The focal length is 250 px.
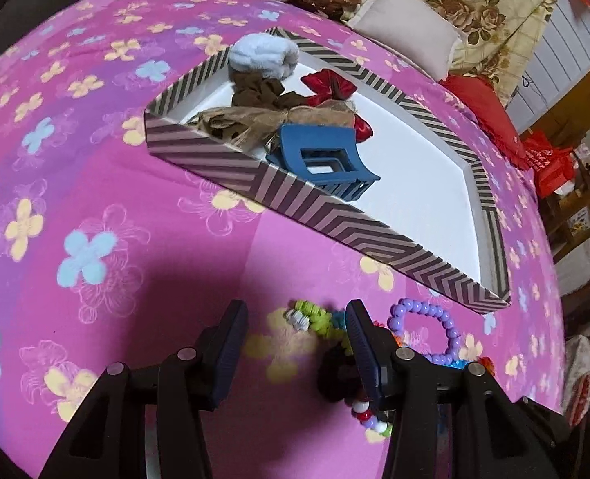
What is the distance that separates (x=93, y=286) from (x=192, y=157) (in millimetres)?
92

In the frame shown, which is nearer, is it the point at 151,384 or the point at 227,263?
the point at 151,384

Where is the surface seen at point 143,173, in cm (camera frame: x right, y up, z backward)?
(-9.6, 4.2, -13.5)

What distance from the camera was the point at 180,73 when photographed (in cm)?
18.4

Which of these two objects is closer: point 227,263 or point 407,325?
point 227,263

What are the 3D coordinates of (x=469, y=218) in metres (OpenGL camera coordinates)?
(0.217, 0.027, -0.258)

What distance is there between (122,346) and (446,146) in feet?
1.307

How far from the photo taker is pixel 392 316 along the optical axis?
0.524 ft

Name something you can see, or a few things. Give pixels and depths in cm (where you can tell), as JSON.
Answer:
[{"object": "white pillow", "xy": [408, 27]}, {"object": "striped box", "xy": [321, 215], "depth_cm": 14.5}, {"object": "red bow", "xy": [326, 85], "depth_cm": 22.7}, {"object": "light blue scrunchie", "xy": [263, 54], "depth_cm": 16.5}]

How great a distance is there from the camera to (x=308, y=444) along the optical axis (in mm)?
106

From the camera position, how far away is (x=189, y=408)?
2.04 inches

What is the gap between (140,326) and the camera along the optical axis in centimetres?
10.3

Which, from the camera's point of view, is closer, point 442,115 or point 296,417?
point 296,417

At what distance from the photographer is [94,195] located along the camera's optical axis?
0.384 ft

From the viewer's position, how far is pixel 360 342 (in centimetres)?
9.1

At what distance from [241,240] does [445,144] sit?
309 mm

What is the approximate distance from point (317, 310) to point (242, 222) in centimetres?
6.8

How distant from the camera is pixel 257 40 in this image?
0.164 m
